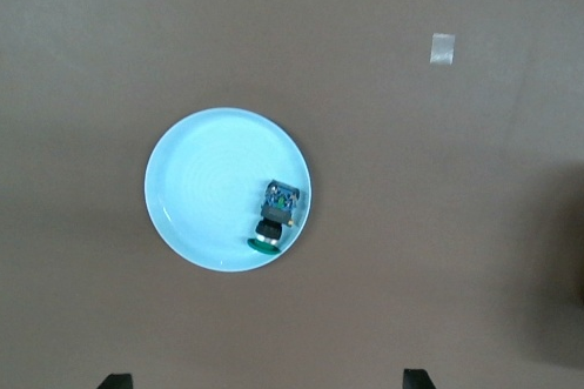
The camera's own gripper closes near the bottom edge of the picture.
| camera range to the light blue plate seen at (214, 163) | 51 cm |
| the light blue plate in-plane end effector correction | 9 cm left; 8 cm up |
